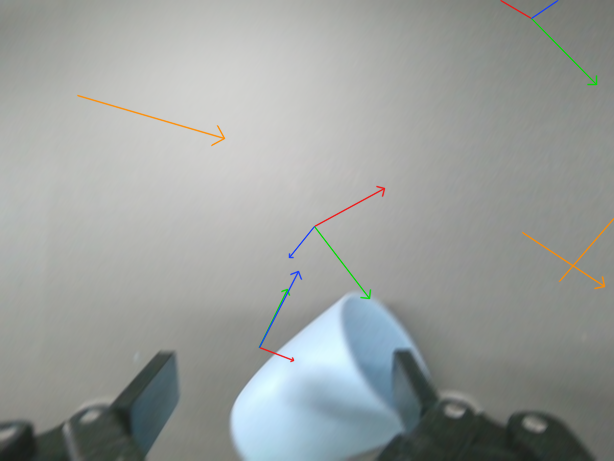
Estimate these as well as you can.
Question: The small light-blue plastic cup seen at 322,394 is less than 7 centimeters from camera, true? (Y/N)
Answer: N.

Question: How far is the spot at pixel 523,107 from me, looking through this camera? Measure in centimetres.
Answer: Around 21.7 centimeters.

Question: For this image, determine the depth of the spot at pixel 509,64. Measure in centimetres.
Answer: Around 22.1 centimeters.

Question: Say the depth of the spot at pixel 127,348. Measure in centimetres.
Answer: Around 33.8 centimeters.

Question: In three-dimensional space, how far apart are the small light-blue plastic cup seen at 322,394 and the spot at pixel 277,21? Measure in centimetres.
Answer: Around 27.1 centimeters.

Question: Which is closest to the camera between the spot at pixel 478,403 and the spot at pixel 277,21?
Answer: The spot at pixel 478,403.

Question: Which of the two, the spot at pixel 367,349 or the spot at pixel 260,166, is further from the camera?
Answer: The spot at pixel 260,166.

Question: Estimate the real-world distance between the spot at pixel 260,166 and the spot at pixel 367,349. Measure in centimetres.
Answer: Around 15.9 centimeters.

